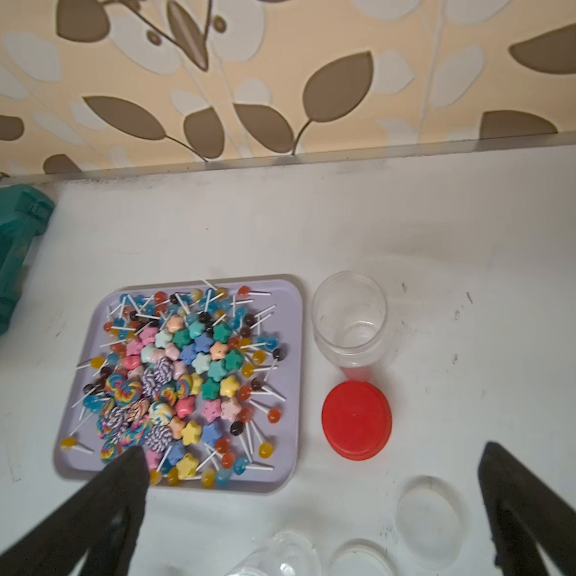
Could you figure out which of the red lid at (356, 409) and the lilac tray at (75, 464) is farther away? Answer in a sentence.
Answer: Of the red lid at (356, 409) and the lilac tray at (75, 464), the one farther from the camera is the lilac tray.
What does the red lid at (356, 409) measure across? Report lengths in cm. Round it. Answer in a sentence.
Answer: The red lid at (356, 409) measures 7 cm across.
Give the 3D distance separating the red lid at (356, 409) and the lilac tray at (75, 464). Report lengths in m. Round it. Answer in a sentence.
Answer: From the red lid at (356, 409) to the lilac tray at (75, 464) it is 0.35 m.
